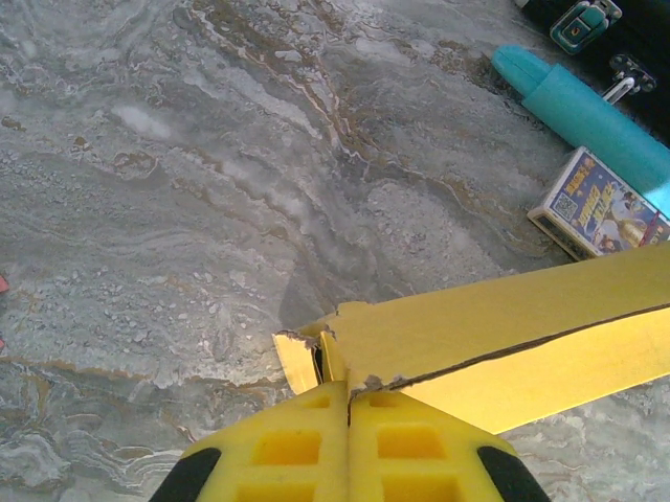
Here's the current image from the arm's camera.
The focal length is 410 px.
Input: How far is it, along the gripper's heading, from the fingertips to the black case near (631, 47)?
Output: 23.3cm
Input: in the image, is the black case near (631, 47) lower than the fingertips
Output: no
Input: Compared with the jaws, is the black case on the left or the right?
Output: right
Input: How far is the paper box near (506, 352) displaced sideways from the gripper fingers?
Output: 3.6cm to the right
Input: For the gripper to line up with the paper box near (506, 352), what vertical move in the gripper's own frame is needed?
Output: 1.2cm up
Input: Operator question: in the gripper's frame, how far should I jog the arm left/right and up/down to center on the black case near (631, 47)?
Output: 18.8cm to the right, then 7.8cm up
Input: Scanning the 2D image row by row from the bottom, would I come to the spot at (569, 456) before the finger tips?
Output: yes
